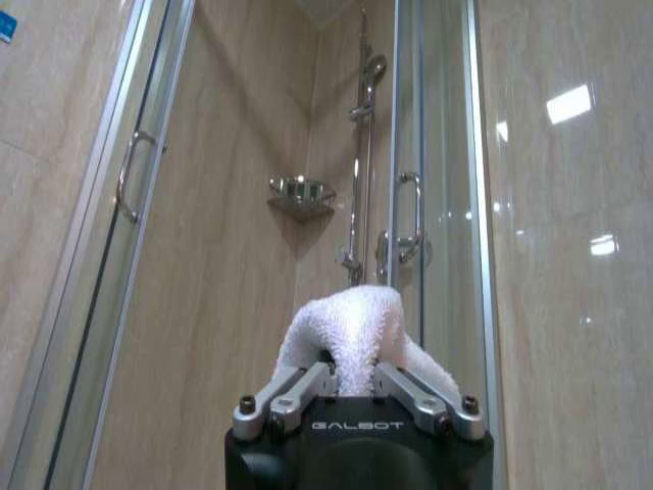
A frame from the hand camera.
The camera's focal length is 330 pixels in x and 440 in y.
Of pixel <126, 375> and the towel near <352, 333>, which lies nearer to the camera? The towel near <352, 333>
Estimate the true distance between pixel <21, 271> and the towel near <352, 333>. 42.6 in
